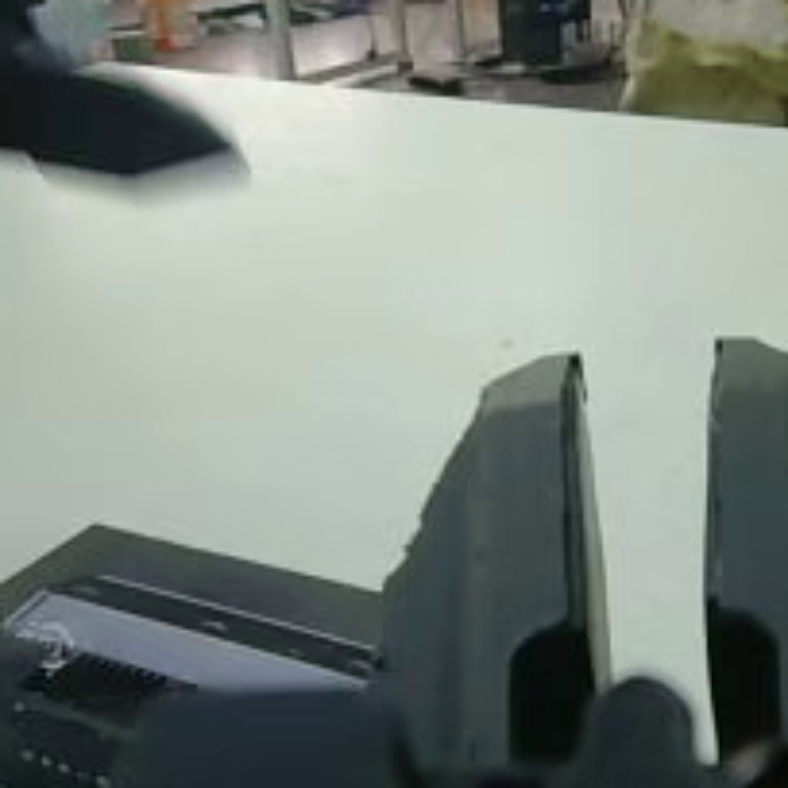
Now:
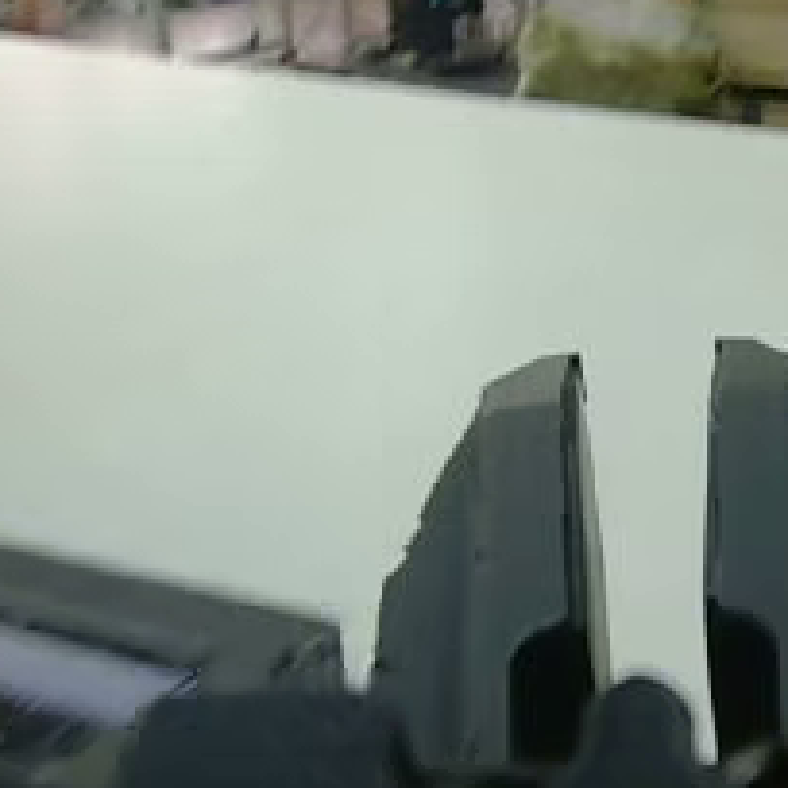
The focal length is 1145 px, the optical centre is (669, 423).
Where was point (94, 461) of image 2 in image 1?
[263, 475]
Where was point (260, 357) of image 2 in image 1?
[408, 374]
